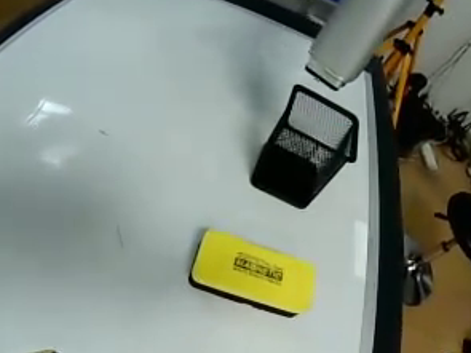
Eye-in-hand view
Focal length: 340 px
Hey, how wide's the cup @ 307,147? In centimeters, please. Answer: 7 cm or so.
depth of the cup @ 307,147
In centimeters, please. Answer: About 31 cm from the camera.
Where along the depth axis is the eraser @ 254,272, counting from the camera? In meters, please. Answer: The camera is 0.29 m from the eraser @ 254,272.
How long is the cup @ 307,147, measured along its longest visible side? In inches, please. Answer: About 5 in.
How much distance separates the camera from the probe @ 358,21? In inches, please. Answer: It's about 9 in away.
